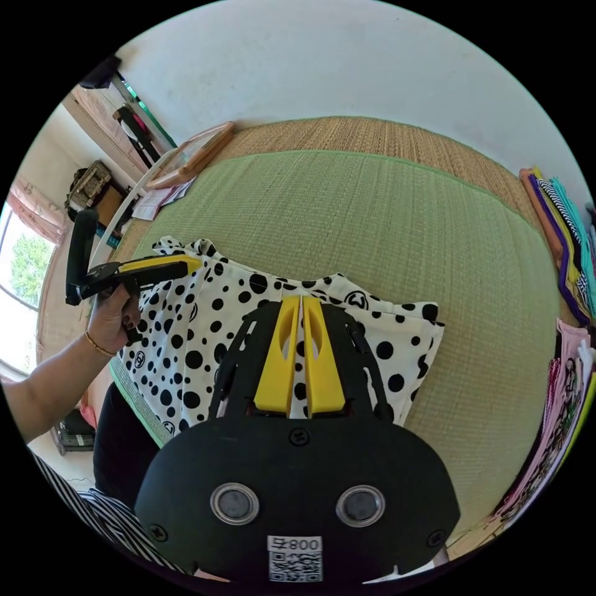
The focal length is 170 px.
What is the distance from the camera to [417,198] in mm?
264

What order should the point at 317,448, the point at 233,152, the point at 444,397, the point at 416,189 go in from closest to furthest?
the point at 317,448 < the point at 444,397 < the point at 416,189 < the point at 233,152

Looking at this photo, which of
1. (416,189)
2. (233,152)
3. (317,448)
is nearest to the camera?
(317,448)

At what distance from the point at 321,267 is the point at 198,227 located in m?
0.34

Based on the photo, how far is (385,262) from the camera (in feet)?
0.81

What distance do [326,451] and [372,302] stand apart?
0.21m

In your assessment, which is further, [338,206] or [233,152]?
[233,152]

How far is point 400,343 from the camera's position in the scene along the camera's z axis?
0.20 meters

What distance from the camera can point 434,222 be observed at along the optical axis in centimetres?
24.3

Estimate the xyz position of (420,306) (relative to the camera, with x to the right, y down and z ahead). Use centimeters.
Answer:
(16.2, 0.4, 20.3)

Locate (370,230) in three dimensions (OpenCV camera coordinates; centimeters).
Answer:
(12.0, -12.4, 26.8)

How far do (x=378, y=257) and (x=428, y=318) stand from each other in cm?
11.8

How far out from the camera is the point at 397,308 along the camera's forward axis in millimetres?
213

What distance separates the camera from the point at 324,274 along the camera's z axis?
267 mm

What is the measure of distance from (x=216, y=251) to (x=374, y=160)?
42.6 centimetres

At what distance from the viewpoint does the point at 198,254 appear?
13.09 inches

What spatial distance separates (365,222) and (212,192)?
0.45 m

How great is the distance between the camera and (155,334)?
0.30 m

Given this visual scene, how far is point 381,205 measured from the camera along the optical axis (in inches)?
10.89

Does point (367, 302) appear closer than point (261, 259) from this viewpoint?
Yes

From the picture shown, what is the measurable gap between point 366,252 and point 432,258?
0.11 m

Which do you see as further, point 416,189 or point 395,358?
point 416,189

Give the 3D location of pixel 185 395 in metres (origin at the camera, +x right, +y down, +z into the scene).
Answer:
(-0.200, 0.159, 0.240)
